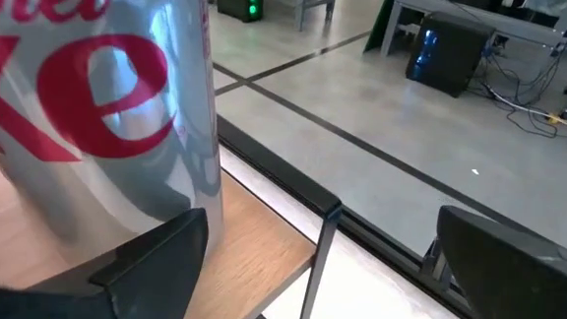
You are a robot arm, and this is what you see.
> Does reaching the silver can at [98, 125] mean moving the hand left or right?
left
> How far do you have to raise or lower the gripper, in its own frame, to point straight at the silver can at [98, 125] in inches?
up: 1.5 inches
